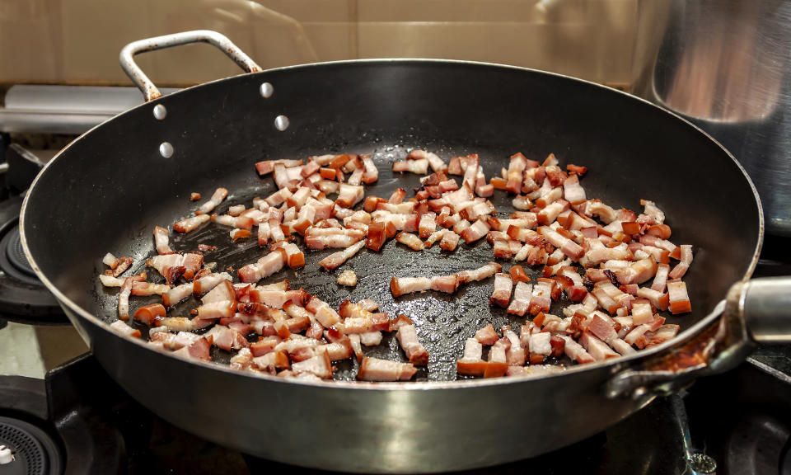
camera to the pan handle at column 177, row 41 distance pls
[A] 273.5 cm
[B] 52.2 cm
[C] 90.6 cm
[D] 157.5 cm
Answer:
B
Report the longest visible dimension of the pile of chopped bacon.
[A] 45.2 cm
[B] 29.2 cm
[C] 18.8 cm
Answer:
B
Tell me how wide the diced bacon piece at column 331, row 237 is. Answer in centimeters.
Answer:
1.0 cm
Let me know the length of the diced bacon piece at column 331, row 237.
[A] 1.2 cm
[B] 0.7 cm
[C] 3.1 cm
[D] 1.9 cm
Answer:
C
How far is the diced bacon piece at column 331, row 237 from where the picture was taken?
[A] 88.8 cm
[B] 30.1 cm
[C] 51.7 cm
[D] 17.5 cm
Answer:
C
